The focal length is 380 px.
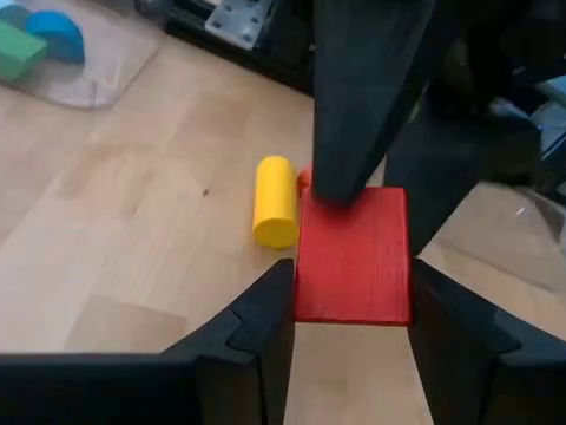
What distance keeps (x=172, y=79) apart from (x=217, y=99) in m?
0.041

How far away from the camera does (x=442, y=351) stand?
7.5 cm

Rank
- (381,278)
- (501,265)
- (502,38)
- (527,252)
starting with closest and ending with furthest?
(381,278) → (502,38) → (501,265) → (527,252)

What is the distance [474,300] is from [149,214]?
20.1cm

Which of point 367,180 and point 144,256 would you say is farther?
point 144,256

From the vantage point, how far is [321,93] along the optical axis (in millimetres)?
107

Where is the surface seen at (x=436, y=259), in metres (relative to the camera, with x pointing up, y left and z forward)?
(-0.039, -0.130, 0.312)

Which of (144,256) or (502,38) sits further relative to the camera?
(144,256)

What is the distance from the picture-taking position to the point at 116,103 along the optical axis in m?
0.290

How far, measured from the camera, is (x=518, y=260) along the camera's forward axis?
35.7cm

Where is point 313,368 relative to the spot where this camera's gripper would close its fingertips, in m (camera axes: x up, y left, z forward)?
(-0.066, 0.002, 0.099)

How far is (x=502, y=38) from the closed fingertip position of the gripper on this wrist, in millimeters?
104

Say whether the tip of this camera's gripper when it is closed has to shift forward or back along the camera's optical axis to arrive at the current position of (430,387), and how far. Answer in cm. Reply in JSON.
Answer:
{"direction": "back", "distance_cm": 2.6}

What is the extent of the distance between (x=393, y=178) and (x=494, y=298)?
224 millimetres

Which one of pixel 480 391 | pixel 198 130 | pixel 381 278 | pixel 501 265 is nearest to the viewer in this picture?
pixel 480 391

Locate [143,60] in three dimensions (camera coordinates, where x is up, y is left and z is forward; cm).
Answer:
(13.0, 11.9, 33.7)

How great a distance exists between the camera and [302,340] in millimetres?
217

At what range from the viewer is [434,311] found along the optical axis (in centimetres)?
7.8

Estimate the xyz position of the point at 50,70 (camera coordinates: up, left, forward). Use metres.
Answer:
(0.102, 0.167, 0.286)

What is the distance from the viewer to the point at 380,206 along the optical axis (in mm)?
101

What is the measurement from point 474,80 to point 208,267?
167 mm

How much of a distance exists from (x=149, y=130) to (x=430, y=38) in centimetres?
23.4

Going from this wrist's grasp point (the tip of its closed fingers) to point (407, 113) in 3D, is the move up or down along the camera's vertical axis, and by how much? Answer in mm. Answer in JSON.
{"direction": "up", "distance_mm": 46}

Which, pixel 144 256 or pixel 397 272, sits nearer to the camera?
pixel 397 272

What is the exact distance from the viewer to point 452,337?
7.1cm

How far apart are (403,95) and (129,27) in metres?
0.350

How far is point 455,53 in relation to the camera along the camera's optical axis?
0.135 meters
